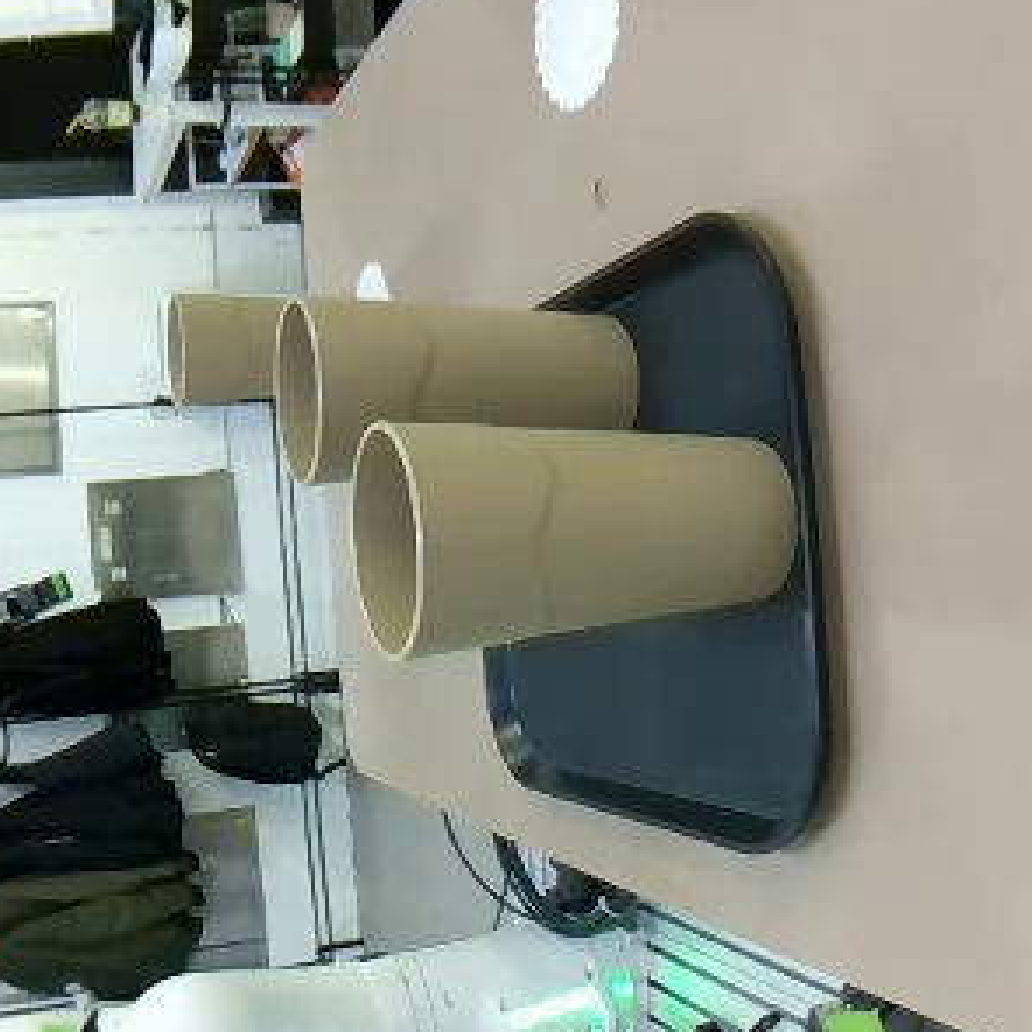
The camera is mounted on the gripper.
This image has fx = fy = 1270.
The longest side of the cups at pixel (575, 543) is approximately 17.4 cm.
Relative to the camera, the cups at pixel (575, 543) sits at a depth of 44.1 cm.
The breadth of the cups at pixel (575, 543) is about 7.3 cm.
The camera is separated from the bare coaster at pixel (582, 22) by 58.8 cm.
